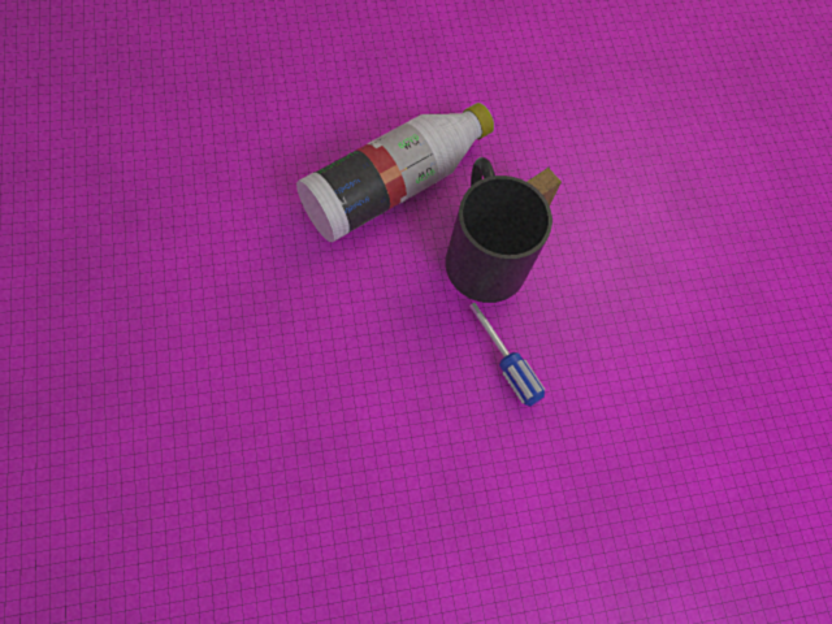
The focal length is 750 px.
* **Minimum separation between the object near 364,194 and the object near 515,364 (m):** 0.108 meters
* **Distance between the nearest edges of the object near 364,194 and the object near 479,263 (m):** 0.017 meters
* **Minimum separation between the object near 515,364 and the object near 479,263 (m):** 0.007 meters
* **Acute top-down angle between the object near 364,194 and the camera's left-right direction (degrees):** 35 deg
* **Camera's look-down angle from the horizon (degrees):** 68 deg
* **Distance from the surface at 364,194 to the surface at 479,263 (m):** 0.113 meters
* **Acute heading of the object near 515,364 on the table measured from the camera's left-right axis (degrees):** 59 deg
